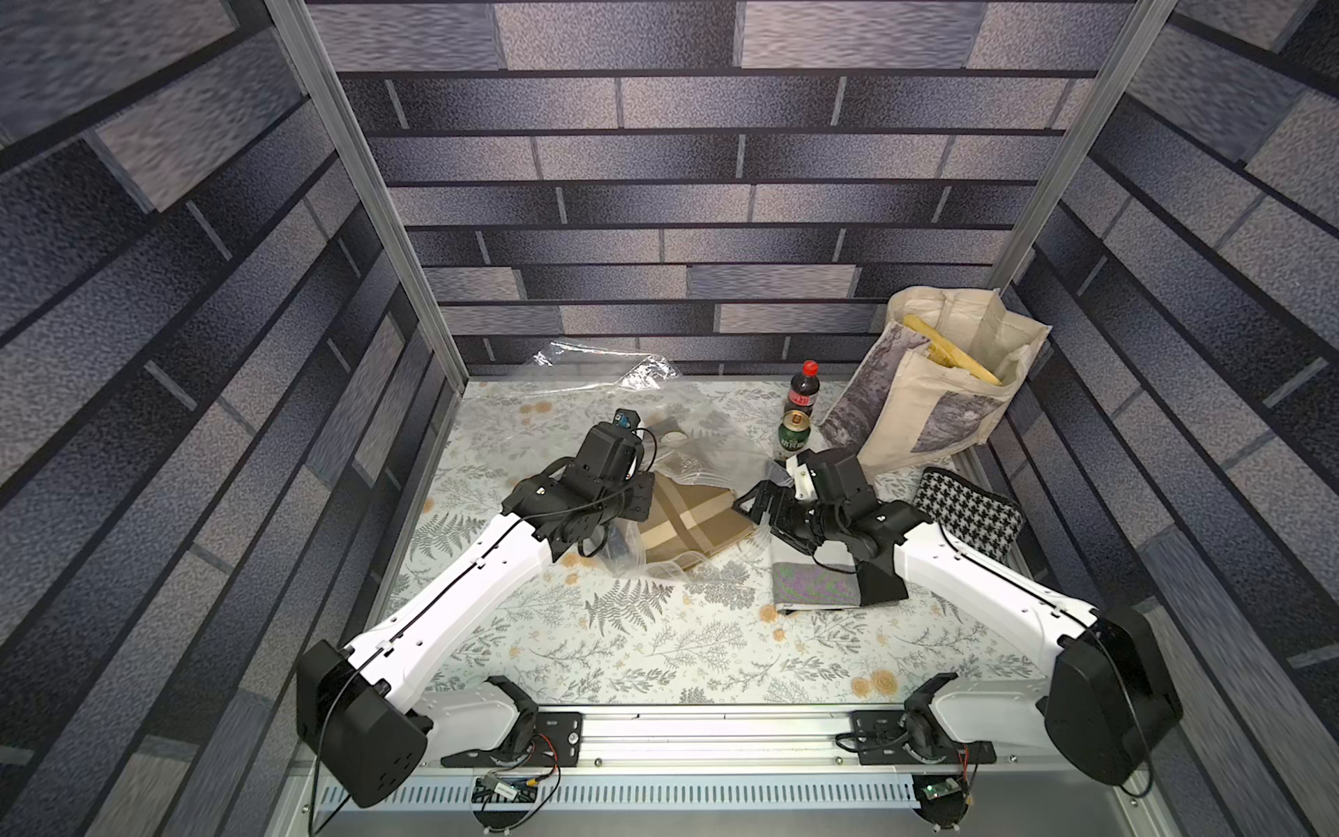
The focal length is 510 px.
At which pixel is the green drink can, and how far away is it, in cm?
(795, 428), 100.5 cm
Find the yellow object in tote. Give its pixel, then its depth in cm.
(937, 349), 93.3 cm
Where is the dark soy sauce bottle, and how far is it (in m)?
(803, 393), 1.081 m
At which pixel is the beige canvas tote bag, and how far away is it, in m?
(949, 360), 0.921 m
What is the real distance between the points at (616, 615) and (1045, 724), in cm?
60.6
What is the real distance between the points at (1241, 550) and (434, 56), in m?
1.265
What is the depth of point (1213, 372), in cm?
63.7
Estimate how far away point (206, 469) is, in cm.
59.0
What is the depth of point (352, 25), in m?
0.728
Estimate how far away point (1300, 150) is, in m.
0.543
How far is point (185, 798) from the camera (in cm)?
57.3
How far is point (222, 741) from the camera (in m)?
0.620
